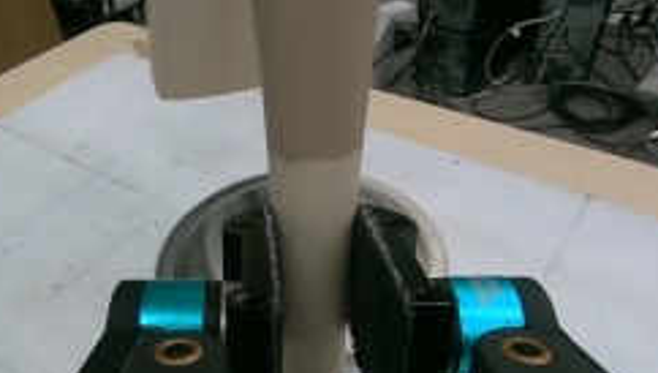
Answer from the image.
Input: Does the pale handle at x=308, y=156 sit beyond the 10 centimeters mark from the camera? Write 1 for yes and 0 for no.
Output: 0
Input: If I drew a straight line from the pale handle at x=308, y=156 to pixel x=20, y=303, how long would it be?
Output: 26.2 centimeters
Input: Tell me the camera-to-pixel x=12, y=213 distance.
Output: 34.3 centimeters
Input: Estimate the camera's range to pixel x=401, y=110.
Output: 45.0 centimeters
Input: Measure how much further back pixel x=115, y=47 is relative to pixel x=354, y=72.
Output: 48.2 centimeters
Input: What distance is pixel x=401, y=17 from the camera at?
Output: 205.7 centimeters
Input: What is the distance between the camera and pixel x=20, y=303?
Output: 28.5 centimeters
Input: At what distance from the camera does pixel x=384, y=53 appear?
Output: 170.8 centimeters
